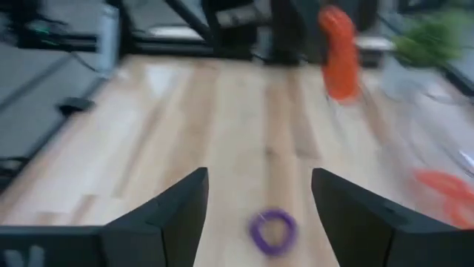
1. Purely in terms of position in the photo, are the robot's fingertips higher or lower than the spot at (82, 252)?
Higher.
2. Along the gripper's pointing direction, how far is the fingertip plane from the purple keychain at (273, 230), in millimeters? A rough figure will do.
~114 mm.
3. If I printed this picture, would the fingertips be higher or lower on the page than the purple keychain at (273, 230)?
Higher.
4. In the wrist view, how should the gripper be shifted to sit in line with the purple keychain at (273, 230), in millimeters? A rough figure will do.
28 mm to the right / 135 mm down.
